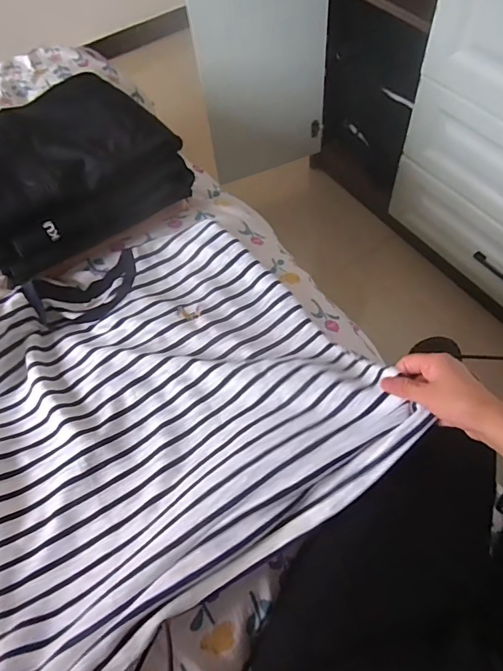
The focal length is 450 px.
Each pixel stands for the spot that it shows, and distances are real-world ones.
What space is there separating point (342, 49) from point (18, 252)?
105.1 centimetres

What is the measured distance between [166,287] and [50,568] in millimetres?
392

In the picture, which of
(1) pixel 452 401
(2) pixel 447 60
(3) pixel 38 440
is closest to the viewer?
(1) pixel 452 401

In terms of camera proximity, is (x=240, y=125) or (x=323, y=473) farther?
(x=240, y=125)

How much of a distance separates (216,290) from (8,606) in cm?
44.5

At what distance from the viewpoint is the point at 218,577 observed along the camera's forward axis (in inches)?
18.30

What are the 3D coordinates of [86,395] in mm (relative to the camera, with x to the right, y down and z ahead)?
(-218, 78, 598)

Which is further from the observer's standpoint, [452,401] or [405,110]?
[405,110]

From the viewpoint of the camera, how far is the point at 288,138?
138.9 cm

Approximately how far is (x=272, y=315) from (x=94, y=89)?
46.7cm

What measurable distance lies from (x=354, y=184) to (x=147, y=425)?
1.19 m

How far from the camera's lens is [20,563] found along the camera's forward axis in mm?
511

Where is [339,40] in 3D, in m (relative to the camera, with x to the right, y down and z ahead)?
(0.238, -0.799, 1.183)

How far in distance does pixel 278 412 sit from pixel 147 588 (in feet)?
0.75

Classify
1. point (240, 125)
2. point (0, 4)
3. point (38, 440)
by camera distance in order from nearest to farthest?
point (38, 440), point (240, 125), point (0, 4)

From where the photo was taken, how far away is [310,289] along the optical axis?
0.72m

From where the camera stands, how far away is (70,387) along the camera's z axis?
608 millimetres

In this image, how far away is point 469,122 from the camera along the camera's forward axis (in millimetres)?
941

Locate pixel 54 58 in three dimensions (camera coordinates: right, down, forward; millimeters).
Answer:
(-457, -643, 1025)

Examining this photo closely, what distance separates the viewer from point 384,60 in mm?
1133

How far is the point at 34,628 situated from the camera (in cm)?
47.1

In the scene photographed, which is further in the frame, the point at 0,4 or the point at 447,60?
the point at 0,4

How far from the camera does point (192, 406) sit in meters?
0.58
